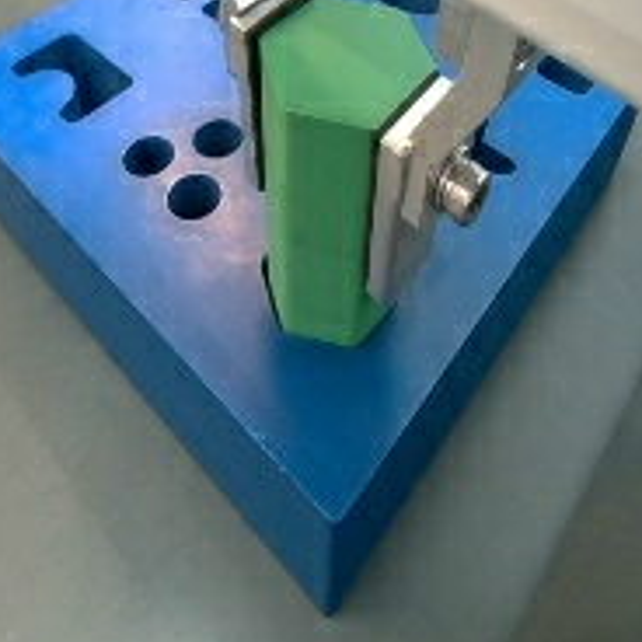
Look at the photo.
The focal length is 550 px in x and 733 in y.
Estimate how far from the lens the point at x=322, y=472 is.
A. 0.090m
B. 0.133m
B
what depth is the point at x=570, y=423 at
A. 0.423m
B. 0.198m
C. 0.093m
B
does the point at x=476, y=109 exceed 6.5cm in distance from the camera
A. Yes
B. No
A
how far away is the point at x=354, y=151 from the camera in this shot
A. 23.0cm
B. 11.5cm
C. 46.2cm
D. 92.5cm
B
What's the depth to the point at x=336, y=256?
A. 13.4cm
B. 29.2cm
A
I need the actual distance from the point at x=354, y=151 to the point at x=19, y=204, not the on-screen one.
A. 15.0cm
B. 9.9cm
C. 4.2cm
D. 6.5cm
A
